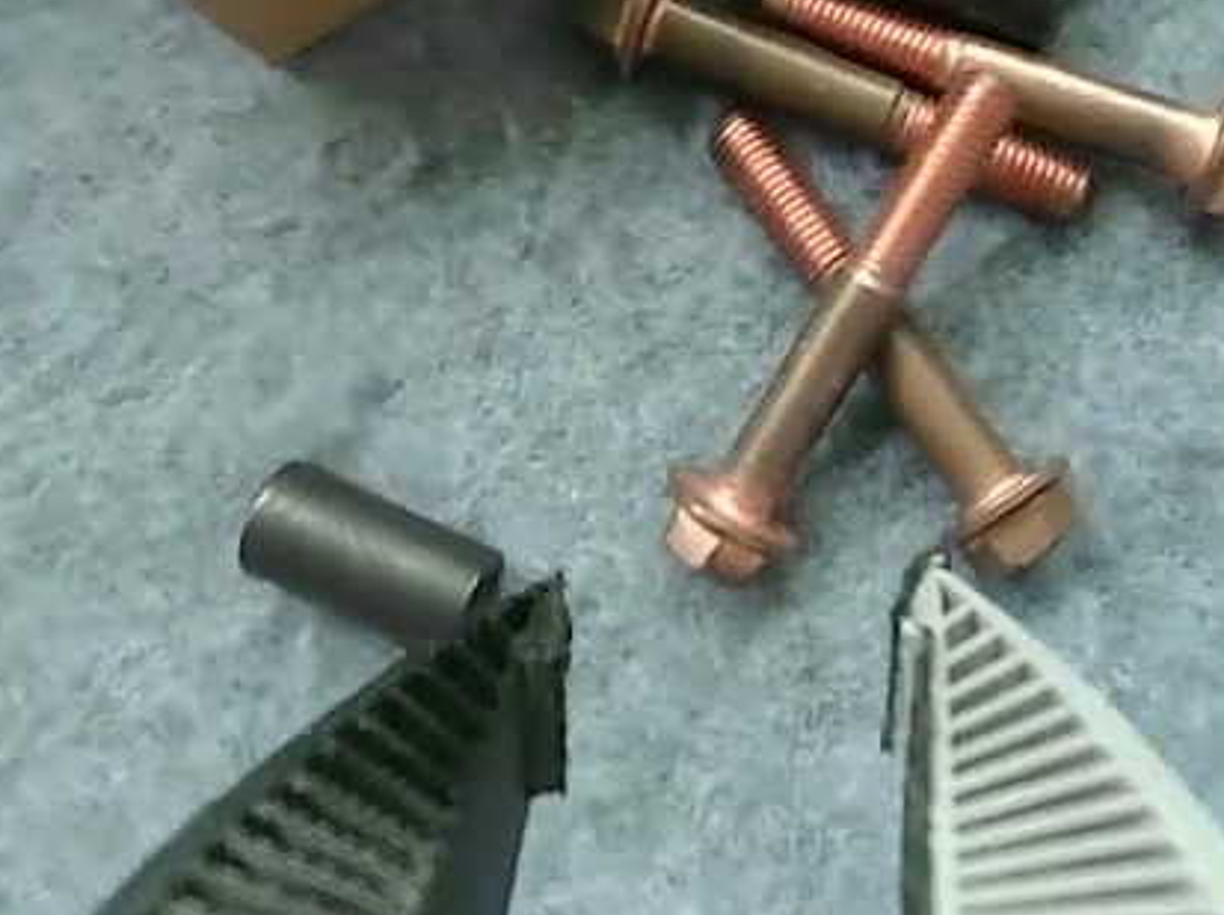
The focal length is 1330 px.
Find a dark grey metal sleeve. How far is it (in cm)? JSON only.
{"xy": [342, 549], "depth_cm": 18.6}
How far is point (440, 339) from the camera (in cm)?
20.1
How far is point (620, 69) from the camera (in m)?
0.19
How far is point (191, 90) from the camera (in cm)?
20.8
